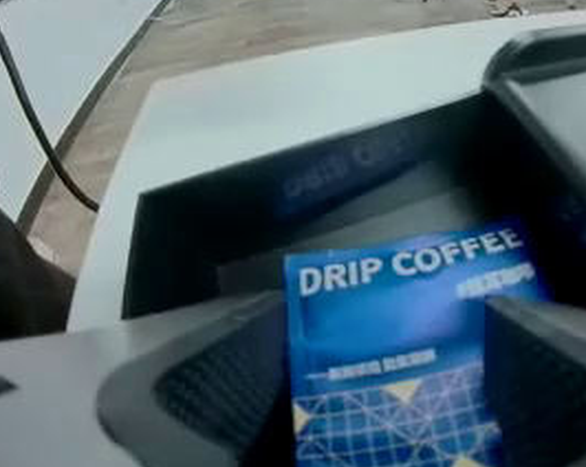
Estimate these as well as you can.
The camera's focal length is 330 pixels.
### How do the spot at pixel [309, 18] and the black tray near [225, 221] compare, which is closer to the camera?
the black tray near [225, 221]

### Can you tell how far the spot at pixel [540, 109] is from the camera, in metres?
0.074 metres

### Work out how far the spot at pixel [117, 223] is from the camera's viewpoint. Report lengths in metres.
0.192 metres

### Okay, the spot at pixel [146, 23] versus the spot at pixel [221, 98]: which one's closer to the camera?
the spot at pixel [221, 98]

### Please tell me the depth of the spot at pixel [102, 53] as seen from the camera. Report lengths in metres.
1.916 metres

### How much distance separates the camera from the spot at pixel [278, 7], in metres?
2.043 metres

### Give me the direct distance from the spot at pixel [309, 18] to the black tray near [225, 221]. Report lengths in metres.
2.186 metres

